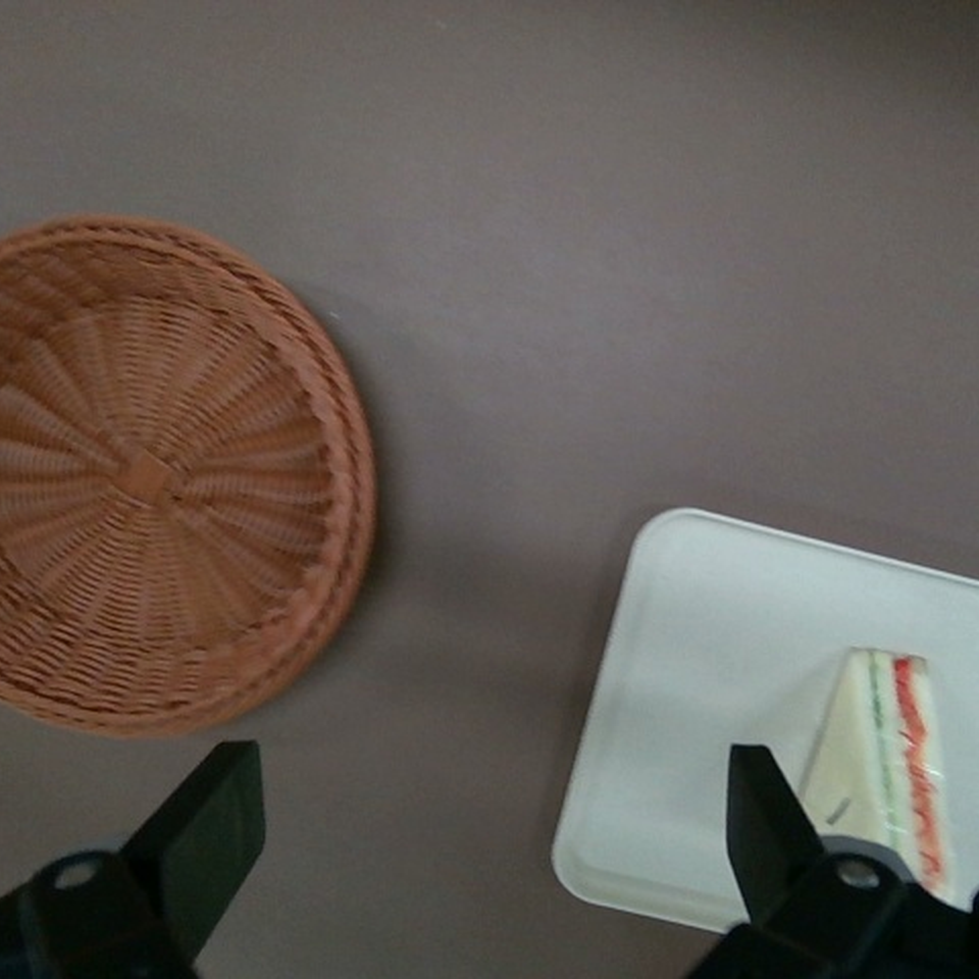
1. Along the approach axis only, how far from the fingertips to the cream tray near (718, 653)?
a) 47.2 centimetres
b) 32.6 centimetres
b)
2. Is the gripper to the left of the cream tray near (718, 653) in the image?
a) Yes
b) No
a)
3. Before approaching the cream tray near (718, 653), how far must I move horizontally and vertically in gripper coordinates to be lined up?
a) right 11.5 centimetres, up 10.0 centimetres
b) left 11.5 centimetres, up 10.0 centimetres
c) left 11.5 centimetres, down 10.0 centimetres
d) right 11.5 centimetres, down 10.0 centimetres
d)
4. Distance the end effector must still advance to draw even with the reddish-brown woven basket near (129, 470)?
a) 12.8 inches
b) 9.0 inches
a)
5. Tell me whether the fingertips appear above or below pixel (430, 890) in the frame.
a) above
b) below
a)
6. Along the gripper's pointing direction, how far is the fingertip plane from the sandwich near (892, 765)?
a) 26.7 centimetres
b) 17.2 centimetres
a)
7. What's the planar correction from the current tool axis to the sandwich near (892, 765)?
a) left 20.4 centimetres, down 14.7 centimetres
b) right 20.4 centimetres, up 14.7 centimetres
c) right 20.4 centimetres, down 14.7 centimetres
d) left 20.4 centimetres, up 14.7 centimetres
c)
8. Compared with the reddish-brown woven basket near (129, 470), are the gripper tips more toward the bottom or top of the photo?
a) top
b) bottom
b)
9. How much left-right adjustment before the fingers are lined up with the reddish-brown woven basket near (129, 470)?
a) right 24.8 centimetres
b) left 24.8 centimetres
b)
